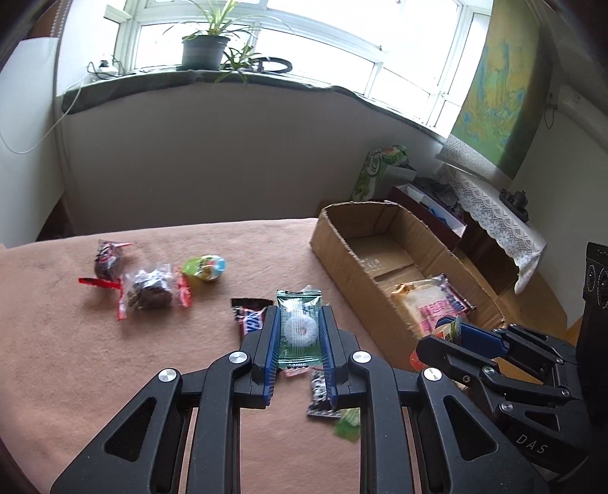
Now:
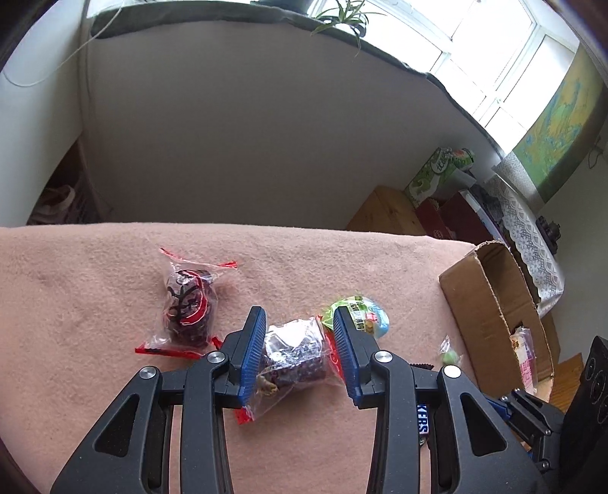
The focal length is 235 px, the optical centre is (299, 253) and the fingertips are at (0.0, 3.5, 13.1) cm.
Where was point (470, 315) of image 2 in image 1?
[334, 265]
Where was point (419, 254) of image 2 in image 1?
[291, 230]
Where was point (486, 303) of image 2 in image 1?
[336, 248]
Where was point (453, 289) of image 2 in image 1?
[318, 248]
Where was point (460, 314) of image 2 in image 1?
[329, 268]
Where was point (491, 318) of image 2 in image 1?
[344, 260]
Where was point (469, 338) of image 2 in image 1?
[342, 286]
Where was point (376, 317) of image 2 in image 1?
[216, 263]
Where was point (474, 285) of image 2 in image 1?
[326, 237]
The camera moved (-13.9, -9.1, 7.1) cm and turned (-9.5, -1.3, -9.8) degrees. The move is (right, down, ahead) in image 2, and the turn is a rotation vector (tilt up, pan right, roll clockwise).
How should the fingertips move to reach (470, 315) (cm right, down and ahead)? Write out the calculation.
Same point in image 1: (334, 265)
Lens distortion: too large to triangulate
Depth by eye ~ 19.9 cm
Right of the camera ~ 18.6 cm
Down from the camera ~ 6.8 cm
From the fingertips = (right, down, depth) - fingertips = (18.6, 6.8, 19.9) - (0.0, 3.5, 13.1) = (18.6, 3.3, 6.8) cm
Between the fingers? no
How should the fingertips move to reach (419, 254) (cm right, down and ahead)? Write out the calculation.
Same point in image 1: (291, 230)
Lens distortion: too large to triangulate
Depth by eye ~ 25.8 cm
Right of the camera ~ 14.6 cm
Down from the camera ~ 0.2 cm
From the fingertips = (right, down, depth) - fingertips = (14.6, 0.2, 25.8) - (0.0, 3.5, 13.1) = (14.6, -3.3, 12.7) cm
Between the fingers? no
